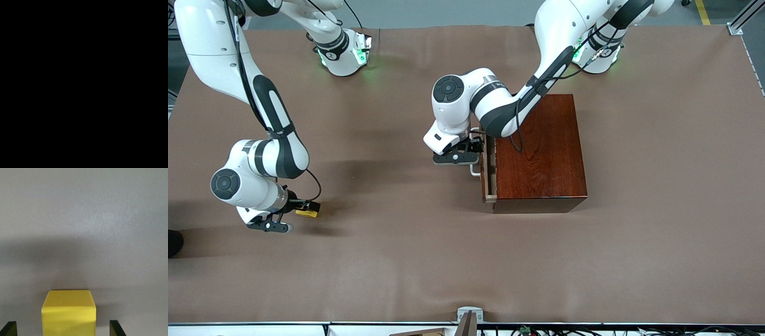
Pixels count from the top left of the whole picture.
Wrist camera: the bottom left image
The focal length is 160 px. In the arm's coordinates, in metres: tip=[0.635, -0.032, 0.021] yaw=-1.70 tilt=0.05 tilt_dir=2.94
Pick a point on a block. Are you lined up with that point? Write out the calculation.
Block: at (68, 327)
Where the gripper would land: (63, 323)
Gap right in the picture ≈ 0.006 m
Gap up in the picture ≈ 0.006 m (measured parallel to the ground, though from here the point appears below the landing spot)
Picture right, in the arm's axes = (cos(yaw), sin(yaw)) = (cos(-1.70), sin(-1.70)) = (-0.129, -0.992)
Picture up, in the arm's axes = (-sin(yaw), cos(yaw)) = (0.992, -0.129)
Move = gap right · picture right + gap up · picture up = 0.006 · (-0.129, -0.992) + 0.006 · (0.992, -0.129) = (0.005, -0.007) m
Target = tip + move = (0.635, -0.032) + (0.005, -0.007) = (0.640, -0.039) m
Length of the move = √(0.005² + (-0.007)²) = 0.009 m
Lined up (within 0.02 m)? 0.009 < 0.02, so yes
